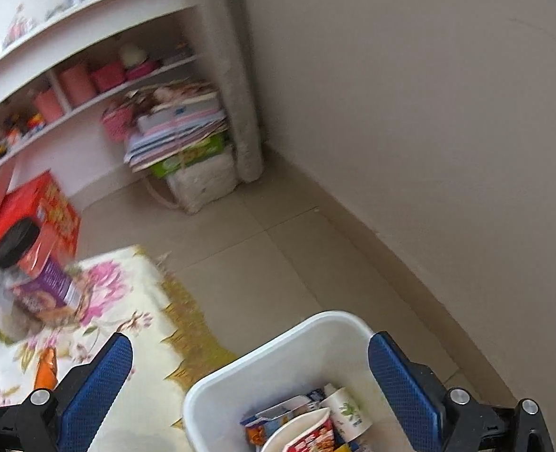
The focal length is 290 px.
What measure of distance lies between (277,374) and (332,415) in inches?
4.82

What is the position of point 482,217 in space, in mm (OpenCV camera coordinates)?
(300, -21, 351)

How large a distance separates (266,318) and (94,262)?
38.0 centimetres

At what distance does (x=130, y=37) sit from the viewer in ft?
2.66

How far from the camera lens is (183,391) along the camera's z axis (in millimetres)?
280

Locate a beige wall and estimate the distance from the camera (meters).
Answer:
(441, 136), 0.370 meters

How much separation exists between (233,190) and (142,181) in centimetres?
48.1

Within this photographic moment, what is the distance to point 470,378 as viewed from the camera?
16.81 inches

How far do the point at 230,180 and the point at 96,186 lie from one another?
2.190ft

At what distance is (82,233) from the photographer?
3.264 ft

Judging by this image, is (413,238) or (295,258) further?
(295,258)

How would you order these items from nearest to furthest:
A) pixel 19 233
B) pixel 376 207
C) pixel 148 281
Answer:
1. pixel 19 233
2. pixel 148 281
3. pixel 376 207

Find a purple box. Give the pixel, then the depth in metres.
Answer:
[49,287], 0.302 metres

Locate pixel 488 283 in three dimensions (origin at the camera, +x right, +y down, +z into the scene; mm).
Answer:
(340, 81, 370)

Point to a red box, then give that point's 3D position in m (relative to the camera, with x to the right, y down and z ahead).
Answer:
(39, 211), at (-0.788, -0.070, 0.734)

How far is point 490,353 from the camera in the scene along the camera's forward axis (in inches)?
14.94

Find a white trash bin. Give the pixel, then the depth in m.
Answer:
(233, 386), 0.300 m

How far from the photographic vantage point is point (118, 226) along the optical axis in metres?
0.97

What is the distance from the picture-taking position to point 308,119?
70.2 centimetres

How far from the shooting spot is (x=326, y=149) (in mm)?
694

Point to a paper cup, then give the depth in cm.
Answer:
[349, 412], 35.2 cm

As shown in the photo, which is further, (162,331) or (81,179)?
(81,179)
